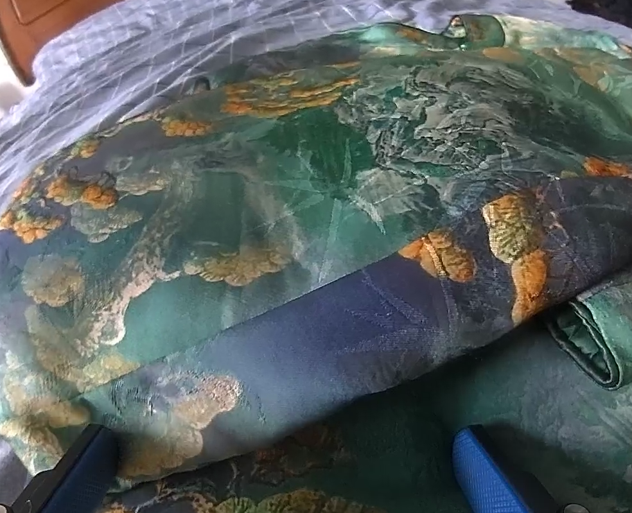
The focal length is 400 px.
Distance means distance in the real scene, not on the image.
How far are the spot at x=207, y=497 and the spot at x=464, y=460 from each other? 3 in.
Point to the large green satin garment. If something is missing from the image, reply unknown. x=287, y=201
